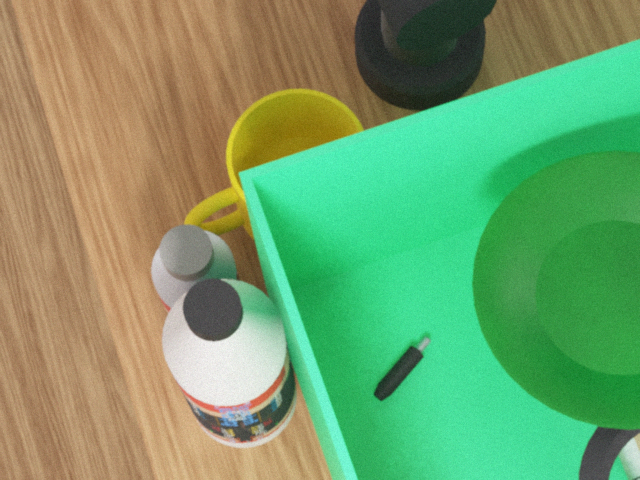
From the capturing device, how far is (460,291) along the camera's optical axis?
3.446 feet

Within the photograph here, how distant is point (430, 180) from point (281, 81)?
0.636ft

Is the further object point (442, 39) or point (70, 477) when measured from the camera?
point (70, 477)

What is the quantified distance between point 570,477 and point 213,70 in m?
0.355

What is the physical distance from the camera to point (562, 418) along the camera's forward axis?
3.357ft

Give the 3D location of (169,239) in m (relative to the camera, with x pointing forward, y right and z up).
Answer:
(0.940, -0.085, 0.000)

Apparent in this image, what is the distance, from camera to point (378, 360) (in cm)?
103.9

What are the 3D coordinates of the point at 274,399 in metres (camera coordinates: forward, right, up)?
(0.947, -0.026, -0.091)

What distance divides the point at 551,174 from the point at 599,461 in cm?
16.0

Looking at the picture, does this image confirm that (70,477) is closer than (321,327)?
No

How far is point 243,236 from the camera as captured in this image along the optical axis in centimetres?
107.0

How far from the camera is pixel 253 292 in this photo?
898 mm

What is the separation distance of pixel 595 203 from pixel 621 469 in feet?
0.615

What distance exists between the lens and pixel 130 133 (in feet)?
3.592

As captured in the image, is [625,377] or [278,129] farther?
[278,129]

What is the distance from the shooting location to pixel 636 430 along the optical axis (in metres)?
0.894

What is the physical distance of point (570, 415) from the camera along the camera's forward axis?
861 millimetres
